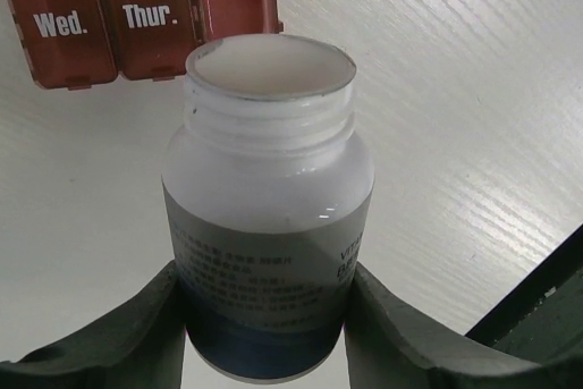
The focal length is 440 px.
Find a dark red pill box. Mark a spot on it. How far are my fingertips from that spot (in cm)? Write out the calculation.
Where the fingertips would meet: pixel (270, 269), depth ≈ 14.9 cm
Dark red pill box: pixel (167, 3), depth ≈ 14.3 cm
Ahead = object depth − fingertip depth = 14.3 − 14.9 = -0.6 cm
Right of the fingertips ≈ -3.3 cm
Down from the fingertips ≈ -8.7 cm
Total distance = √(ahead² + right² + down²) = √((-0.6)² + (-3.3)² + (-8.7)²) = 9.3 cm
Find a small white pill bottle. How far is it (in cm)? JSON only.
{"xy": [268, 176], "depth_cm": 8.9}
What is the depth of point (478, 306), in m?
0.26
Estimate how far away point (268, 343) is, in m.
0.11
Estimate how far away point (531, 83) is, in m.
0.19
